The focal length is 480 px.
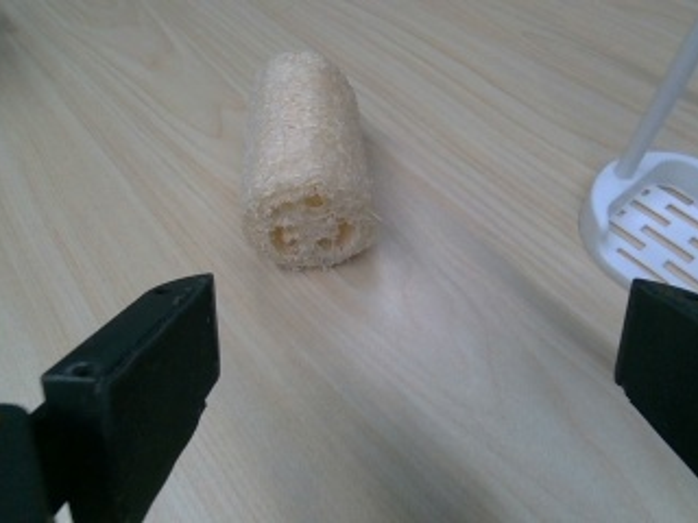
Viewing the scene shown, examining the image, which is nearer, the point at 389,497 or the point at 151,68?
the point at 389,497

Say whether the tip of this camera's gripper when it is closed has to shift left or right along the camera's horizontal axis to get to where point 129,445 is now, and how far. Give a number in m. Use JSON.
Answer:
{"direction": "left", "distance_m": 0.043}

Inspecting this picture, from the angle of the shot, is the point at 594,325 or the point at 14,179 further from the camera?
the point at 14,179

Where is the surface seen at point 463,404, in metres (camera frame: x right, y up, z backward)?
(0.038, -0.048, -0.157)

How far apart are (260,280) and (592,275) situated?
13.1 cm

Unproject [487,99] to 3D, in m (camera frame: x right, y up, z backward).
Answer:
(0.073, 0.085, -0.246)

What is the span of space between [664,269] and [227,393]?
17.0cm

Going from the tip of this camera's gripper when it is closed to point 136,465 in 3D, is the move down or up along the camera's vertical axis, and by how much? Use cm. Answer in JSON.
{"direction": "down", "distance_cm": 2.2}

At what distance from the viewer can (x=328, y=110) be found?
6.97 inches

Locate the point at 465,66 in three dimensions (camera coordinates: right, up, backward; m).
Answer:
(0.066, 0.110, -0.263)

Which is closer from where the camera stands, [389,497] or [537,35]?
[389,497]

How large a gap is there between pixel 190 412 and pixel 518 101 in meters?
0.227

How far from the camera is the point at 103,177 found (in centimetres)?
23.0

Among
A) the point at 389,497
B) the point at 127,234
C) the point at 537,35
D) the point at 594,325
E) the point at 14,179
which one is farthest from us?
the point at 537,35

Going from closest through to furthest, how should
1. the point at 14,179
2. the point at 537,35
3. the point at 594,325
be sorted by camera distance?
1. the point at 594,325
2. the point at 14,179
3. the point at 537,35

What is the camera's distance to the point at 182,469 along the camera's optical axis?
0.152 meters

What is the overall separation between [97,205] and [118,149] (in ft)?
0.122

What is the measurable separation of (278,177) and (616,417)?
0.445ft

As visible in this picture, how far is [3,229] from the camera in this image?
21.6 cm

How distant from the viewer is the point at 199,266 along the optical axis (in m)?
0.197

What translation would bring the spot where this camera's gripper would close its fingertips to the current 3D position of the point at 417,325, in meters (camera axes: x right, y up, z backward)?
(0.012, -0.017, -0.063)

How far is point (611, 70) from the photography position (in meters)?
0.254

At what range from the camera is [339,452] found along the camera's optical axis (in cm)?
15.1

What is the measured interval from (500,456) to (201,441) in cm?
9.6

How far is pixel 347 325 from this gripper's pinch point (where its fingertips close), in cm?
6.9

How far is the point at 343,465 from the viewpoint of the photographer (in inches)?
5.87

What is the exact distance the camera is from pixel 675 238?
0.610 feet
